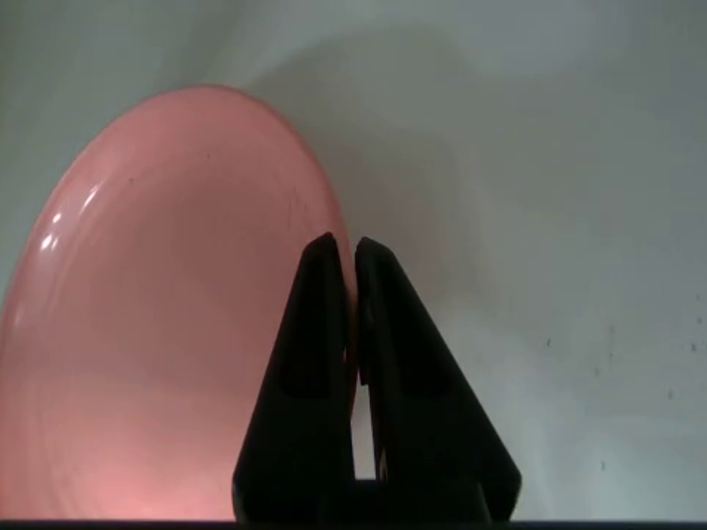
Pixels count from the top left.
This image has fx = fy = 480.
Quick one: depth of the pink plate located at (164, 308)? Answer in inches.
Answer:
The camera is 6.5 inches from the pink plate located at (164, 308).
Based on this photo, what's the distance between the pink plate located at (164, 308) and point (249, 124)? Answer in inches.
Answer:
About 2.8 inches, straight-line.
Estimate how far from the lens point (189, 168) is. Answer in inches.
Answer:
Its depth is about 6.4 inches.
Could you work out the distance between point (189, 133) and point (64, 239)? Answer in inches.
Answer:
Looks like 2.8 inches.
Tell me how much more distant point (64, 239) is than point (249, 124). Answer in inches.
Answer:
1.3 inches.
Compute the depth of point (236, 390) in camera coordinates. Answer in inches.
Answer:
6.0 inches.
Would point (167, 186) be more than 4 inches from the camera in this shot? Reply YES or NO.
Answer:
YES
Any idea how far point (236, 390) is from point (189, 168)? Answer in inches.
Answer:
3.0 inches or so.
